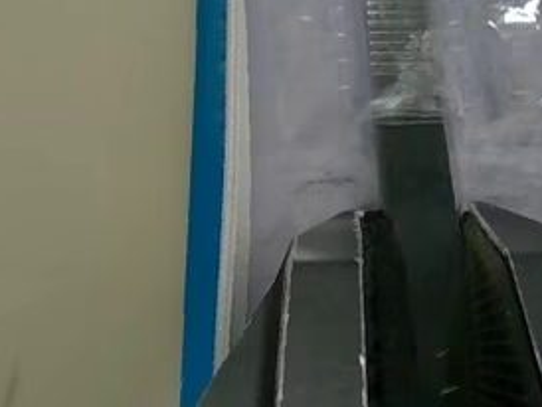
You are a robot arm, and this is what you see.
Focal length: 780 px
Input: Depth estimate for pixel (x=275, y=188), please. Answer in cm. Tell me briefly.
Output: From the lens, pixel (x=275, y=188) is about 11.0 cm away.
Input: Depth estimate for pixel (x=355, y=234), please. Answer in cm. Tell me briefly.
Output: From the lens, pixel (x=355, y=234) is about 8.7 cm away.
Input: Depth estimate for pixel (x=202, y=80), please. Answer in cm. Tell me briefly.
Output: From the lens, pixel (x=202, y=80) is about 12.2 cm away.
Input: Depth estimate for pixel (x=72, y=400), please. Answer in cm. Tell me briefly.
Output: From the lens, pixel (x=72, y=400) is about 10.9 cm away.
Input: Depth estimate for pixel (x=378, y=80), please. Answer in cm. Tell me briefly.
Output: From the lens, pixel (x=378, y=80) is about 11.7 cm away.
